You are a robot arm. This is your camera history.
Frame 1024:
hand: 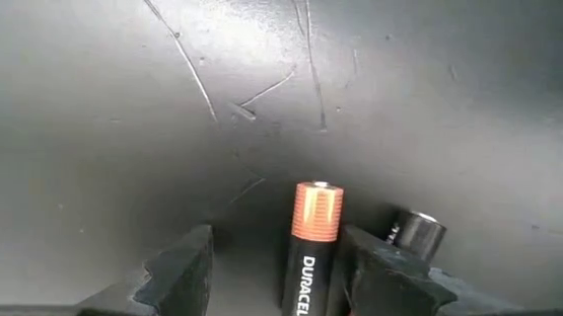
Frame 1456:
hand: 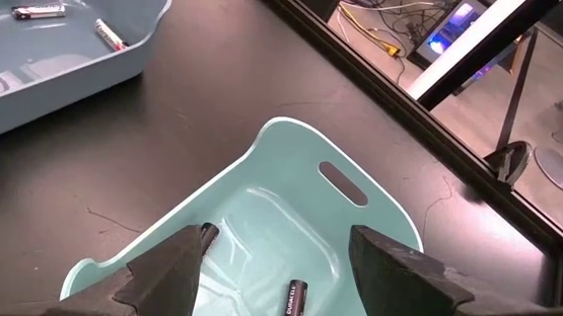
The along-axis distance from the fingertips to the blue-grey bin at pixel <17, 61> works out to twenty-three centimetres.
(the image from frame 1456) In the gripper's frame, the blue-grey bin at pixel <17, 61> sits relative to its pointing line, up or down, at five centimetres up.
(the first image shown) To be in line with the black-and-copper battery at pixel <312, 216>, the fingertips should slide one centimetre right.
